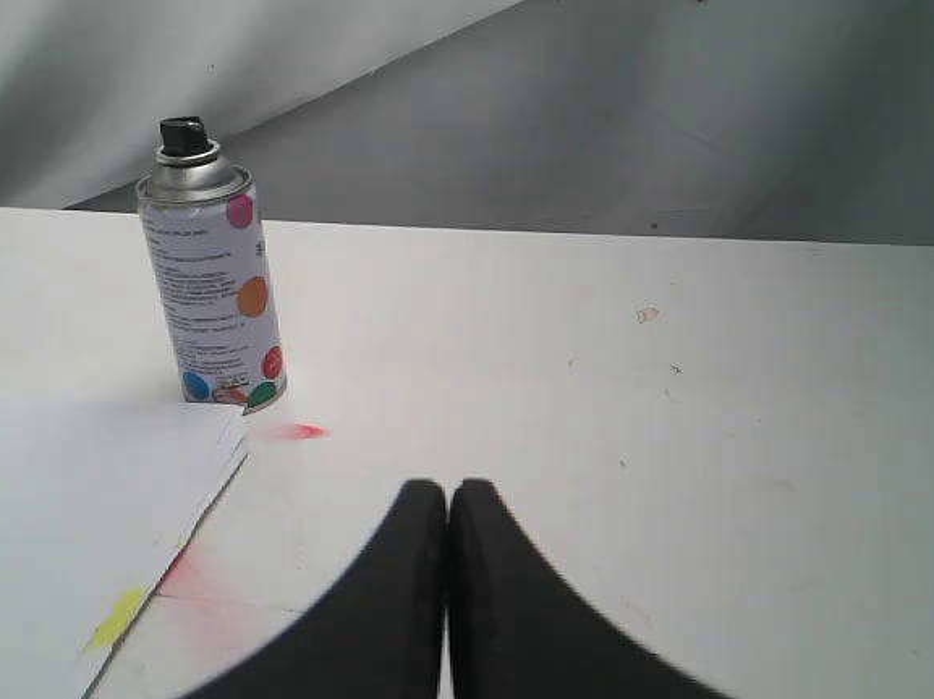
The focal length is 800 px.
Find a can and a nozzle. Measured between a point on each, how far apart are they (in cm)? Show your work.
Can: at (212, 290), depth ≈ 42.2 cm
Nozzle: at (182, 133), depth ≈ 39.5 cm
Difference in the image plane ≈ 7.5 cm
Depth difference = 42.2 - 39.5 = 2.7 cm
Total distance = sqrt(difference in the image plane^2 + depth difference^2) = sqrt(7.5^2 + 2.7^2) = 8.0 cm
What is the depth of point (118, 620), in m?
0.339
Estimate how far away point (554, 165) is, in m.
0.968
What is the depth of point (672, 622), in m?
0.328
